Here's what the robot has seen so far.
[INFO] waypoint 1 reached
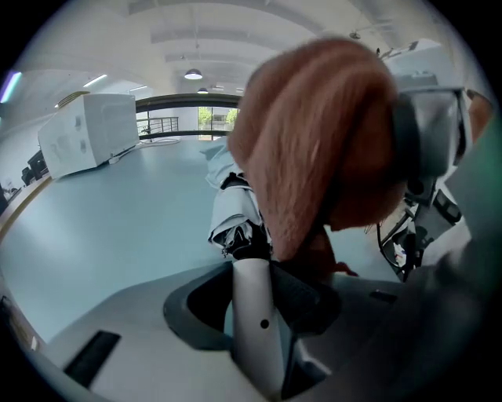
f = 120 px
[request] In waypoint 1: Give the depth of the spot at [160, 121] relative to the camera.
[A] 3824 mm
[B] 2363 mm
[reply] [A]
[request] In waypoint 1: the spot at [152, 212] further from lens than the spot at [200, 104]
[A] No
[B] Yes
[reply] [A]
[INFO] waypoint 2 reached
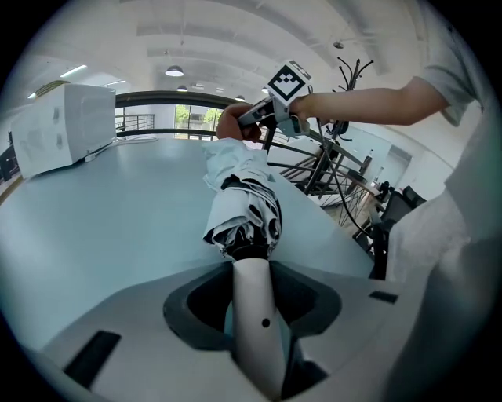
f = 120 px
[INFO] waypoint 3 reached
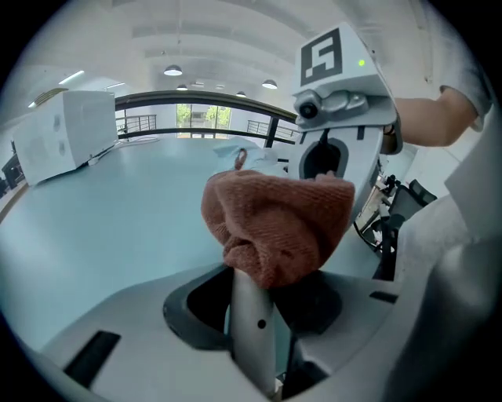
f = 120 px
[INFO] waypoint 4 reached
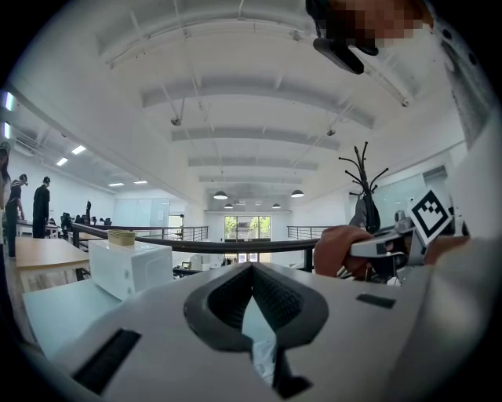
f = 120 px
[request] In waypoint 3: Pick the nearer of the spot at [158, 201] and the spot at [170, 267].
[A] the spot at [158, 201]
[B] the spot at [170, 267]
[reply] [B]
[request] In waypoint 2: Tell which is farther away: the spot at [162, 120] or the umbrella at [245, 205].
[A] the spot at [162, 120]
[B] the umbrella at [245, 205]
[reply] [A]
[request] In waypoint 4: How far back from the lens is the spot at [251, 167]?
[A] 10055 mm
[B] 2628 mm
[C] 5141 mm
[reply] [C]
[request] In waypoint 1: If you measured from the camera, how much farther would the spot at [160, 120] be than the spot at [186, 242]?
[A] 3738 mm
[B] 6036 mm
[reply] [A]
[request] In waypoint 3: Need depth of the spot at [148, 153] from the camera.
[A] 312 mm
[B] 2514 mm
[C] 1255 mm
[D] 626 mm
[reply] [A]
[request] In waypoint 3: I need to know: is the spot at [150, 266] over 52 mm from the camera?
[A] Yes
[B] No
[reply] [A]
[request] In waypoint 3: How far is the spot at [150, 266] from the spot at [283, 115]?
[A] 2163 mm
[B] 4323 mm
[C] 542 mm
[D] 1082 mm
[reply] [D]
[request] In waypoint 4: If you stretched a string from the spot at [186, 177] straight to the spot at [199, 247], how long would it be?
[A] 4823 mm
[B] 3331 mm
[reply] [A]
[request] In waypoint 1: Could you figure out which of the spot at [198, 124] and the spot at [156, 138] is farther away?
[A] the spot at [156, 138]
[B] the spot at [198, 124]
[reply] [B]
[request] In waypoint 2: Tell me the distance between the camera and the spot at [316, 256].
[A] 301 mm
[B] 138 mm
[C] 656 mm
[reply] [B]
